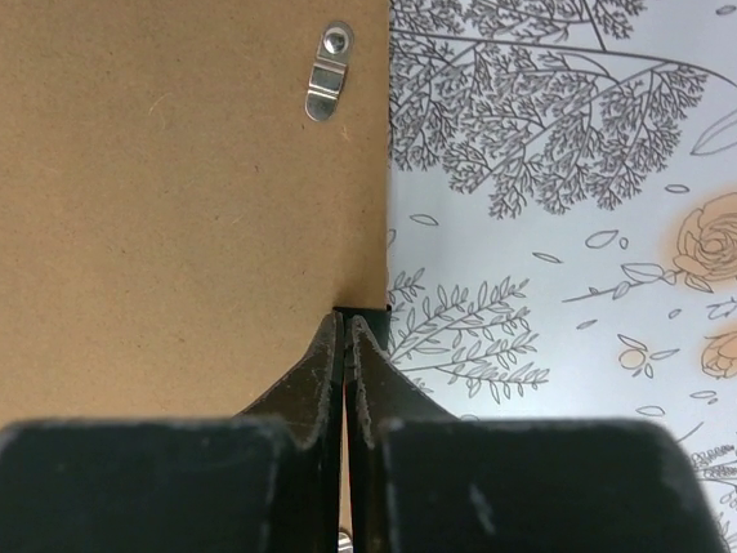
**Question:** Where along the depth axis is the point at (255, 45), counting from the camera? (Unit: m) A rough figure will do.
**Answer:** 0.12 m.

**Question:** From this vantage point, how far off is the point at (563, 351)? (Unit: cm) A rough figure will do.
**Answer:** 16 cm.

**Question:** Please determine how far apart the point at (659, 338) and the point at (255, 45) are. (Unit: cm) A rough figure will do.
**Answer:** 14 cm.

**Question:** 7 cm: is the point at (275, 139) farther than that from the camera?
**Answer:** Yes.

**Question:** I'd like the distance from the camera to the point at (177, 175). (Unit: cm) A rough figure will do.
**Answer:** 14 cm.

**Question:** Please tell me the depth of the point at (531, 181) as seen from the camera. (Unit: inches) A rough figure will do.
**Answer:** 5 in.

